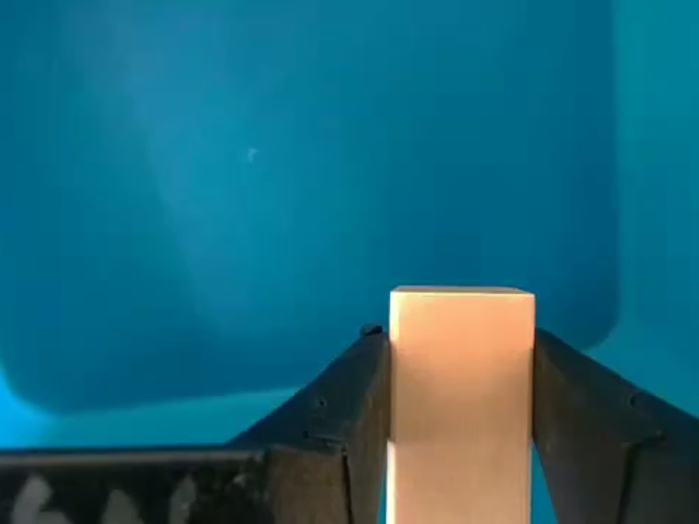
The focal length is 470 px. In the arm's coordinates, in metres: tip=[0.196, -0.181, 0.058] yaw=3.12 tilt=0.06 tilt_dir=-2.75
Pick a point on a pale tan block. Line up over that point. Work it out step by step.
Pale tan block: at (463, 382)
Spot straight below the gripper: (458, 348)
Gap right in the image ≈ -0.001 m
Gap up in the image ≈ 0.000 m
Image right, in the arm's axes = (cos(yaw), sin(yaw)) = (cos(3.12), sin(3.12)) = (-1.000, 0.022)
Image up, in the arm's axes = (-sin(yaw), cos(yaw)) = (-0.022, -1.000)
Move = gap right × image right + gap up × image up = -0.001 × (-1.000, 0.022) + 0.000 × (-0.022, -1.000) = (0.001, 0.000) m
Goal = tip + move = (0.196, -0.181) + (0.001, 0.000) = (0.197, -0.181) m
Distance to move = √(0.001² + 0.000²) = 0.001 m
Lined up already (within 0.02 m)? 0.001 < 0.02, so yes
